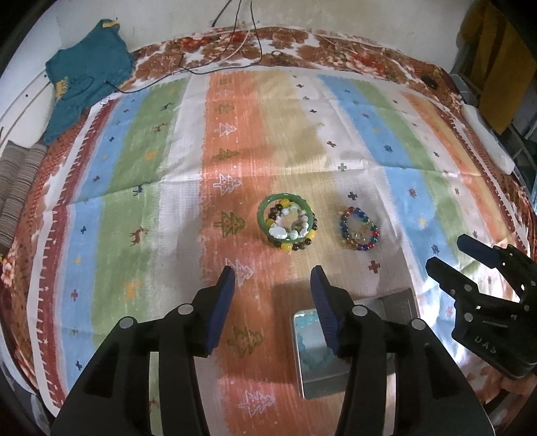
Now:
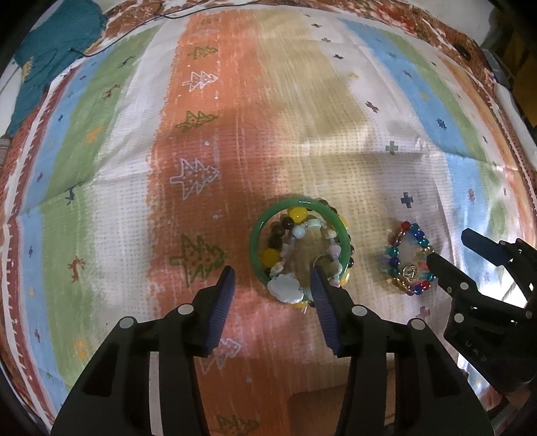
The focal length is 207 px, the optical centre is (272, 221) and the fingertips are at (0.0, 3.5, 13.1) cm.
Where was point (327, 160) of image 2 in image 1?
[301, 175]
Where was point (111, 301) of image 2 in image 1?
[168, 251]
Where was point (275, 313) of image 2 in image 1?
[273, 253]
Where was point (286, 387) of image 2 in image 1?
[281, 304]
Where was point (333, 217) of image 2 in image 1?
[304, 204]
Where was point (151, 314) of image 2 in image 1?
[200, 252]
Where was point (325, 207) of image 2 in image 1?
[299, 199]
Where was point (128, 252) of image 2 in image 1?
[184, 222]
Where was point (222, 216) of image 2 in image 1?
[244, 203]
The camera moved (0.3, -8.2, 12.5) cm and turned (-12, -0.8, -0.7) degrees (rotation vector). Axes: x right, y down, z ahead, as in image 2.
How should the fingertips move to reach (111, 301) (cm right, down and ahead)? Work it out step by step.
In image 1: (168, 251)
Lens distortion: too large to triangulate
Depth by eye ≈ 12.4 cm
Right of the camera ≈ -13.5 cm
Down from the camera ≈ 6.7 cm
Offset = (right, down, depth) − fingertips = (-13.5, 6.7, 12.4) − (0.0, 3.5, 13.1) = (-13.5, 3.2, -0.7) cm
If I closed now, would that point be between the fingertips? no
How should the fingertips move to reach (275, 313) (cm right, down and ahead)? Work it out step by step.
In image 1: (273, 253)
Lens distortion: small
Without the rotation = (273, 253) rotated by (12, 0.8, 0.7) degrees = (276, 209)
Shift in y = 209 − 313 = -104 px
Pixels from centre = 209 − 221 = -12 px
Depth = (focal length × move down − pixels from centre × move ahead) / shift = (207 × (-8.2) − (-12) × 12.5) / (-104) = (-1697.4 − (-150)) / (-104) = -1547.4 / (-104) = 14.9 cm
Right of the camera ≈ 0.2 cm
Down from the camera ≈ 7.1 cm
Offset = (right, down, depth) − fingertips = (0.2, 7.1, 14.9) − (0.0, 3.5, 13.1) = (0.2, 3.6, 1.8) cm
If I closed now, would that point be between the fingertips? no
